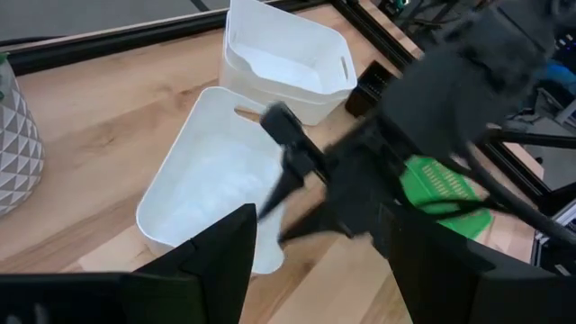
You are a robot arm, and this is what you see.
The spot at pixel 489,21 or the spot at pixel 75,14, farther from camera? The spot at pixel 75,14.
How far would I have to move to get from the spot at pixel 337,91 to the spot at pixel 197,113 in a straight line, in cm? 19.3 centimetres.
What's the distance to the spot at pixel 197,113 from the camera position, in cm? 37.1 centimetres.
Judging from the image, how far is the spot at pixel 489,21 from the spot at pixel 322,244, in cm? 31.0 centimetres.
